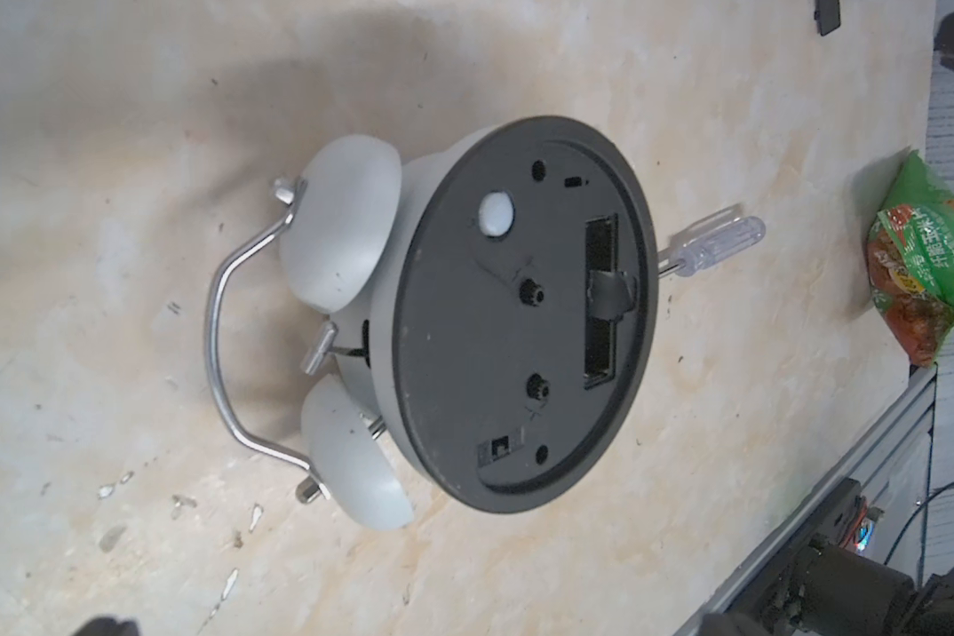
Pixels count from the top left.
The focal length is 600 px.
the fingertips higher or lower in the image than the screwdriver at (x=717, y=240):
Lower
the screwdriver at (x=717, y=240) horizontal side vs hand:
Right
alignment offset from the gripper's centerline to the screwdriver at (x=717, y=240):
Right: 6.7in / down: 1.3in
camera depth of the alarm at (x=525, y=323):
7.1in
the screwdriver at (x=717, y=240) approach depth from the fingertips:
9.1in
